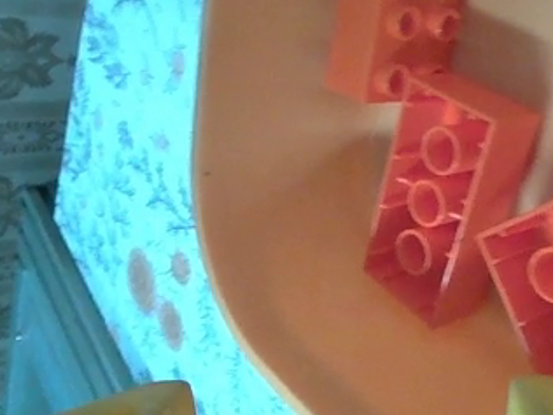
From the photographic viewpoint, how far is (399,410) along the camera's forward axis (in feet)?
0.562

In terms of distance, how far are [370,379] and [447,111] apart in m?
0.073

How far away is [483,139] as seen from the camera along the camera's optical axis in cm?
17.2

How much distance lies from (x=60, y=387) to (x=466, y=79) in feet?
1.575

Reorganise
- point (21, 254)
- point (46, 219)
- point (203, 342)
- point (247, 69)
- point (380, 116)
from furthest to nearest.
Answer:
point (21, 254), point (46, 219), point (203, 342), point (380, 116), point (247, 69)

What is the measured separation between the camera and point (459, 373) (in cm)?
18.3

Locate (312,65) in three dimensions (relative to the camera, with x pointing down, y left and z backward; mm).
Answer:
(-44, -11, -208)

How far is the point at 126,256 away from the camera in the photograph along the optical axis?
433mm

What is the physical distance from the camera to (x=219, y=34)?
0.188 metres

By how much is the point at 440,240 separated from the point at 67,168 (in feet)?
1.223

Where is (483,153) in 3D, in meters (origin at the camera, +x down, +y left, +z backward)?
(-0.013, -0.051, -0.165)

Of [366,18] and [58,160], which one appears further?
[58,160]

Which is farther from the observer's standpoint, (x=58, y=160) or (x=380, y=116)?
(x=58, y=160)

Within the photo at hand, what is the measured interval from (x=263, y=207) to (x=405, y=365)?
64mm

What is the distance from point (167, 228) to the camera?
1.250ft

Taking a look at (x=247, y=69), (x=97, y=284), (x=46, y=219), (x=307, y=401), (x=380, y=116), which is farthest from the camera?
(x=46, y=219)

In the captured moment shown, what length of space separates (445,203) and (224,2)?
81 mm

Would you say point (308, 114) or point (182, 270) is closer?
point (308, 114)

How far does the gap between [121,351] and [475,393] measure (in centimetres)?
32.1

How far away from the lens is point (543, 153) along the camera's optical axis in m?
0.175

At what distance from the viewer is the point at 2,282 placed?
25.97 inches

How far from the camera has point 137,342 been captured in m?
0.436

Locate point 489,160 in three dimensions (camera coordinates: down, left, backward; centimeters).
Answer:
(-1.2, -5.3, -16.6)
